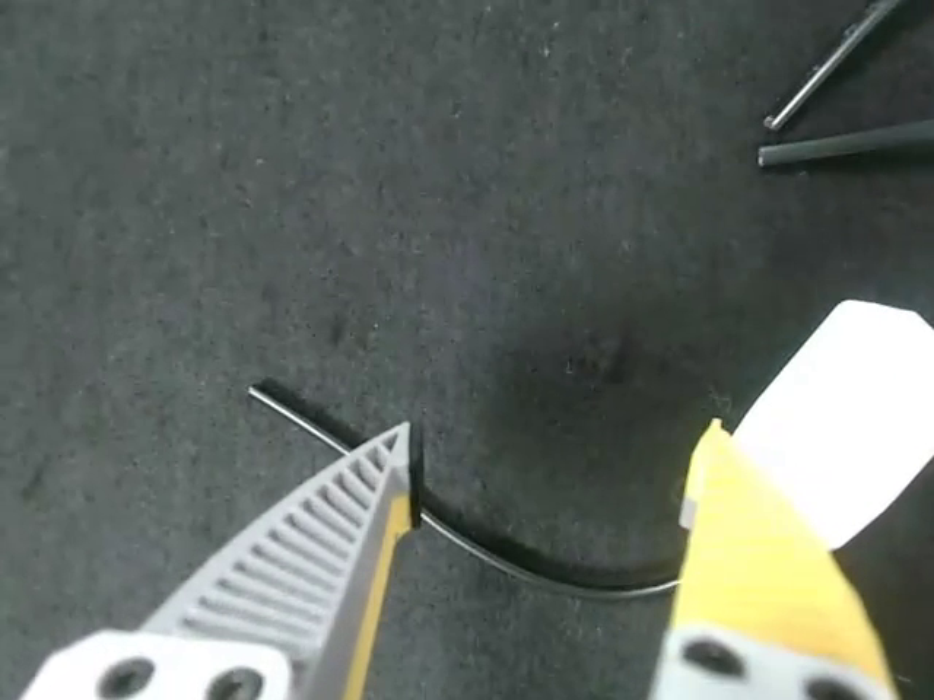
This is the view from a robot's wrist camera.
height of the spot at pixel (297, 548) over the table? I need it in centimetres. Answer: 6.6 cm
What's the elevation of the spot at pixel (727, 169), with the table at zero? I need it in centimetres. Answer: 0.0 cm
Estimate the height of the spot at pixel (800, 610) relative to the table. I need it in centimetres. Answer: 8.3 cm
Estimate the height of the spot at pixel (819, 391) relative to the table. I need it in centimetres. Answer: 2.5 cm
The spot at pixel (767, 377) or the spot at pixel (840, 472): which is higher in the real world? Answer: the spot at pixel (840, 472)
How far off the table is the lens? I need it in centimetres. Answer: 15.7 cm
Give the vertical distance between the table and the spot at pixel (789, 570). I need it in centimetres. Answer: 7.7 cm
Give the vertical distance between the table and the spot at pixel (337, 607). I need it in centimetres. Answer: 7.5 cm
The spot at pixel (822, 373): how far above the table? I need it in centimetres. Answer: 2.3 cm
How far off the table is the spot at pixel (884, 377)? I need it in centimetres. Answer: 3.5 cm
